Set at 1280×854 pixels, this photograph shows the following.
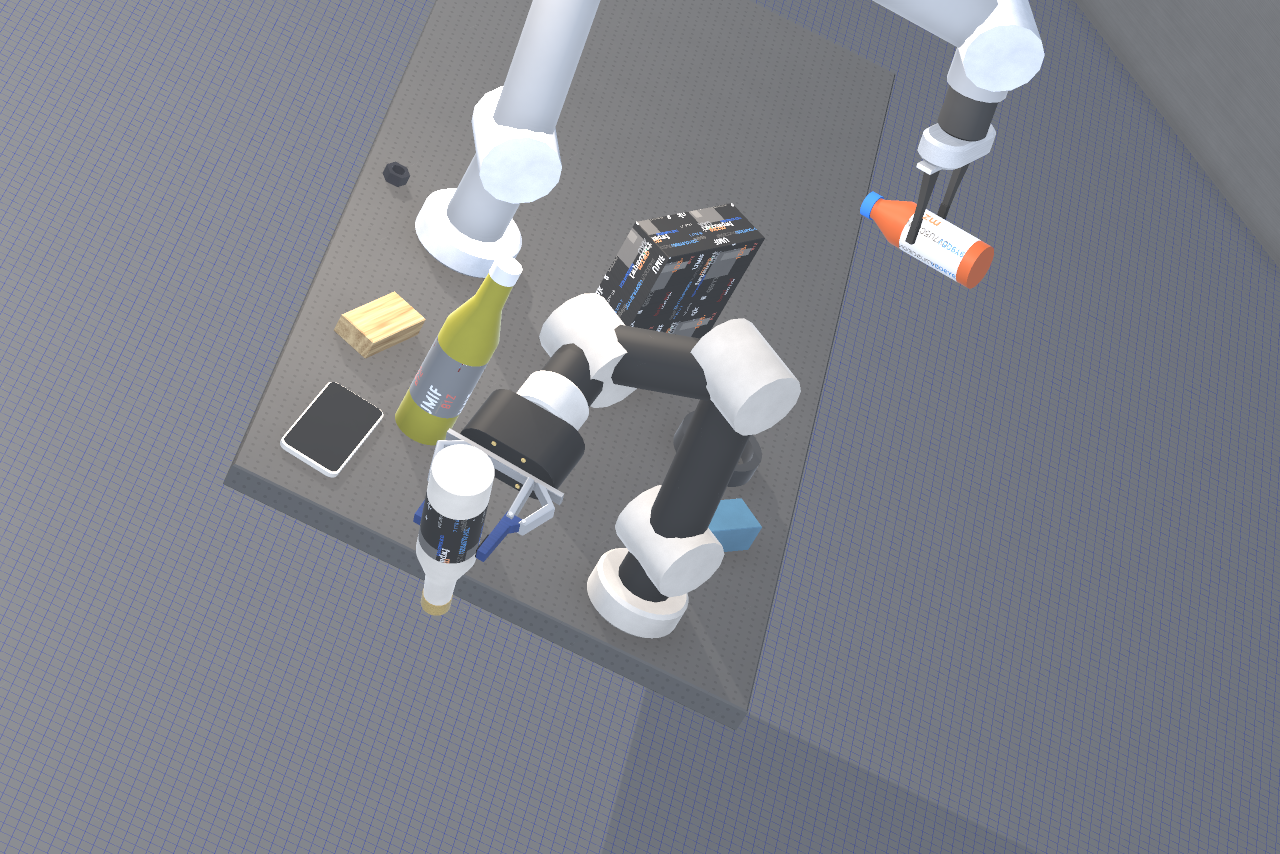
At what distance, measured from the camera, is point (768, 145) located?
5.060 meters

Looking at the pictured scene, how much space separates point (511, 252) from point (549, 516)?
656 mm

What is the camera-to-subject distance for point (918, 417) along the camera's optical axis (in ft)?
20.241

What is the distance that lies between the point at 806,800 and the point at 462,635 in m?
0.504

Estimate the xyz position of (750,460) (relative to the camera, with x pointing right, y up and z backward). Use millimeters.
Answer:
(122, -37, -4495)

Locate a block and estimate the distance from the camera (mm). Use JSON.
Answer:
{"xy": [379, 324], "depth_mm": 4379}

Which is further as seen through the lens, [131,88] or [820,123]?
[131,88]

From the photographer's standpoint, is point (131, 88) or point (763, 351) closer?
point (763, 351)

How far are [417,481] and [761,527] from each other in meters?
0.393

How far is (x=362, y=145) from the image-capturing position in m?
6.058

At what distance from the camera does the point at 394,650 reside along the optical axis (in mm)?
5230

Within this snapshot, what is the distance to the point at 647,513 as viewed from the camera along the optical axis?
4173 mm

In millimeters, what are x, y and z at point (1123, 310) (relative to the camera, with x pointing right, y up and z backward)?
(791, 191, -6673)

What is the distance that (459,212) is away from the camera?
4.551m

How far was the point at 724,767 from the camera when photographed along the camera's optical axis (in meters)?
5.347

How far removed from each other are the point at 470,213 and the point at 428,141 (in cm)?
21.9

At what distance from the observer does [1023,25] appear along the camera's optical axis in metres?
4.486

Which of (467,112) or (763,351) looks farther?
(467,112)
